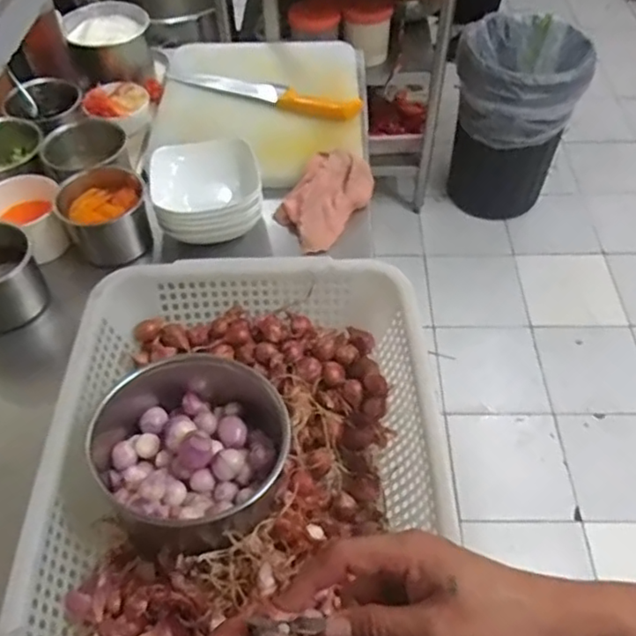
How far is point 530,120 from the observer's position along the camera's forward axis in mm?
1681

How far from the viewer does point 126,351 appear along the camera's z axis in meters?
0.67

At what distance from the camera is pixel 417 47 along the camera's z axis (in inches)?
74.44

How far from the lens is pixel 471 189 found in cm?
203.1

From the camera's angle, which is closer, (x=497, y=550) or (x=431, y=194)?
(x=497, y=550)

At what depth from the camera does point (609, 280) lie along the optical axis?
1854 mm

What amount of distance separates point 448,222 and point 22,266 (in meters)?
1.60

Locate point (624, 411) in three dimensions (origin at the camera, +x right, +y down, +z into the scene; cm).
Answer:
(83.4, 25.5, 163.0)

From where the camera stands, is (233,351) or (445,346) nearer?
(233,351)

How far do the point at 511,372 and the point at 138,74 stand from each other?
4.082ft

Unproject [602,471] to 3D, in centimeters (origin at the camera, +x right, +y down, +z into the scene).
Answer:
(72.1, 38.9, 151.9)

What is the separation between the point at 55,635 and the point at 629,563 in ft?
4.40

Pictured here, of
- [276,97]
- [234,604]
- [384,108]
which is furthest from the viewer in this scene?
[384,108]

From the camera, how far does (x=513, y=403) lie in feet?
5.49

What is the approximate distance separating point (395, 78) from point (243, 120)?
837mm

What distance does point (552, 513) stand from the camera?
147.5 centimetres

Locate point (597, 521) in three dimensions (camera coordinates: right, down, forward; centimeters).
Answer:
(67.5, 49.0, 144.9)

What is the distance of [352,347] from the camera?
680mm

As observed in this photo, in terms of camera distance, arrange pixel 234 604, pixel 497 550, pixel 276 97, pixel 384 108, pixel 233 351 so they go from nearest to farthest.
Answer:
pixel 234 604 < pixel 233 351 < pixel 276 97 < pixel 497 550 < pixel 384 108

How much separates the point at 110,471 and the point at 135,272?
213 mm

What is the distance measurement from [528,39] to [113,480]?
68.05 inches

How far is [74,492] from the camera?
1.791ft

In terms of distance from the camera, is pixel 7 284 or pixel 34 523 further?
pixel 7 284
